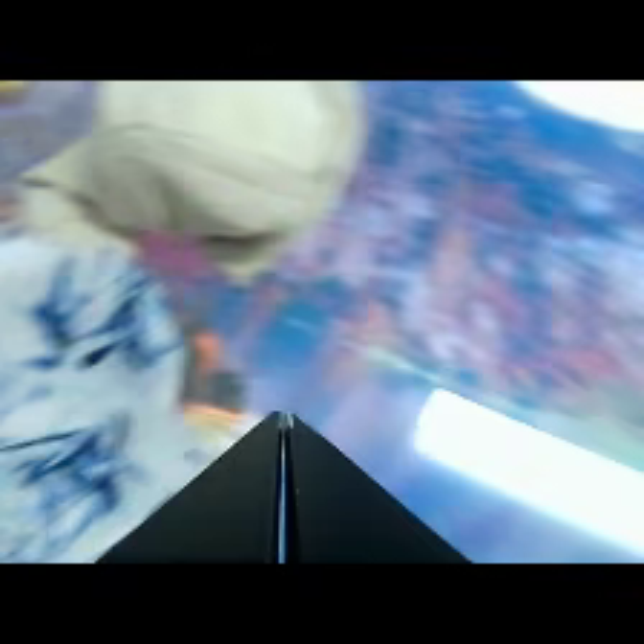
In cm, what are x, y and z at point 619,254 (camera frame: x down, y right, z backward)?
(-9.3, 30.7, -59.7)

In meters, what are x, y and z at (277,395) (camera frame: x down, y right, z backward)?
(0.033, -0.001, -0.578)

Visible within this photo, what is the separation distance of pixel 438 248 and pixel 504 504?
245mm

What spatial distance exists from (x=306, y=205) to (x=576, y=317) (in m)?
0.268

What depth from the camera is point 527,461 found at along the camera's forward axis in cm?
52.2

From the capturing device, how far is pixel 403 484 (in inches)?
20.71

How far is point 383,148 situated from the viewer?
68.6 cm

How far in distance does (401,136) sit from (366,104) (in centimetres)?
6.0

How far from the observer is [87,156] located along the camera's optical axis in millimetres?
721

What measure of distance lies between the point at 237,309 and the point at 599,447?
1.083 feet

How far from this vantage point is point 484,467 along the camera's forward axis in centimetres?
52.5

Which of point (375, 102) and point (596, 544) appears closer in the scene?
point (596, 544)

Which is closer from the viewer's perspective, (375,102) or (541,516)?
(541,516)

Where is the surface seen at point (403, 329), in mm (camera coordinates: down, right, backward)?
(-25, 112, -589)

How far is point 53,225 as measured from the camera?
696 millimetres

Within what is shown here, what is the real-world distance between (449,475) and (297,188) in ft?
1.017

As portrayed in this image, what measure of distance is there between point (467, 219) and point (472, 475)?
0.831ft

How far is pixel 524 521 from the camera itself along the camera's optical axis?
0.502 metres

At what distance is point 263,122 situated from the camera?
65.3 centimetres

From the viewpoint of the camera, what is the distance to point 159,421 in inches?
22.33
